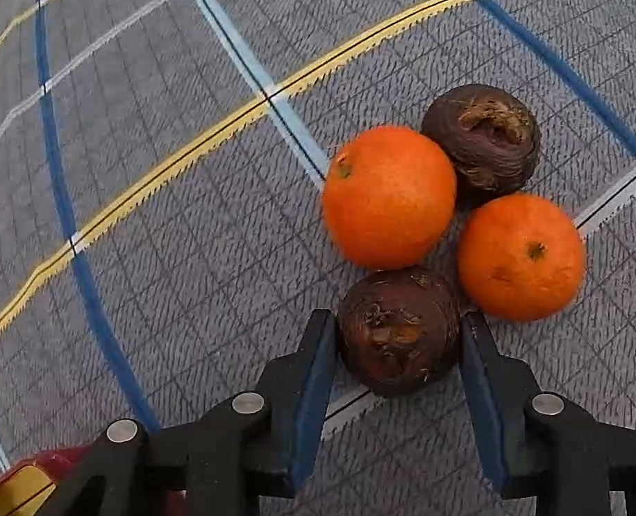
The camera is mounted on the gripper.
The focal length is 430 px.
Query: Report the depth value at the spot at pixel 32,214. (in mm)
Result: Approximately 171 millimeters.
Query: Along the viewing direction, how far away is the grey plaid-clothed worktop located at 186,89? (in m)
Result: That's 0.168 meters.
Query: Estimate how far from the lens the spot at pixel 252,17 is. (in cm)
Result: The spot at pixel 252,17 sits about 17.2 centimeters away.
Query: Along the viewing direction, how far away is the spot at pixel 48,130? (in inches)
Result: Depth: 7.2 inches.
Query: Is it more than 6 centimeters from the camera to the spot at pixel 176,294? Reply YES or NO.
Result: YES
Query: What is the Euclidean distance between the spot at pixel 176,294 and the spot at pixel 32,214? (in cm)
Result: Looks like 9.6 centimeters.
